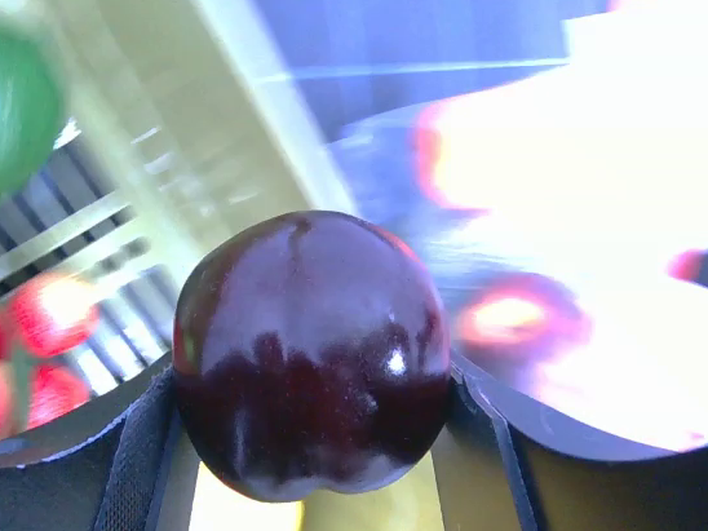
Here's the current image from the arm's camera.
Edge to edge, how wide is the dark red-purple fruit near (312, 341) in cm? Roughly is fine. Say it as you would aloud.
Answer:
six centimetres
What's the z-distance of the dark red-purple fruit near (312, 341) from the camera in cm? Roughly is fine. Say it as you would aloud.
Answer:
nine centimetres
